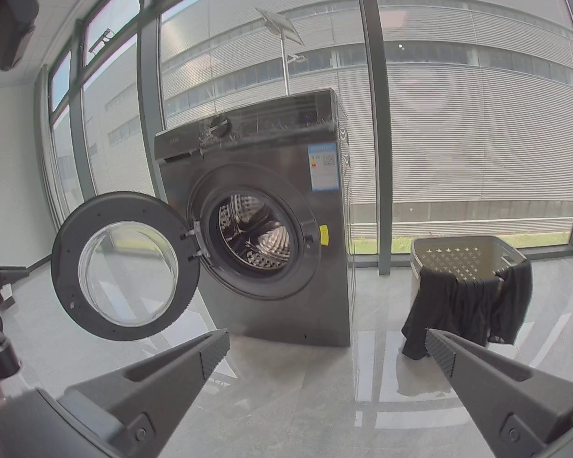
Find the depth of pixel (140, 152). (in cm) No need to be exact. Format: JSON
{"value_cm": 154}
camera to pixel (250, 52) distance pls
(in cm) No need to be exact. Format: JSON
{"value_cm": 100}
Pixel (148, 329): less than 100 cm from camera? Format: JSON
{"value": true}
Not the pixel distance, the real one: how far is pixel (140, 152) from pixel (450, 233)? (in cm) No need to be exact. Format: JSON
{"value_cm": 234}
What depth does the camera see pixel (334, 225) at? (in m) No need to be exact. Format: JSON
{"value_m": 0.53}
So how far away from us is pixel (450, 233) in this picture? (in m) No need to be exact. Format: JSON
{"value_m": 1.01}
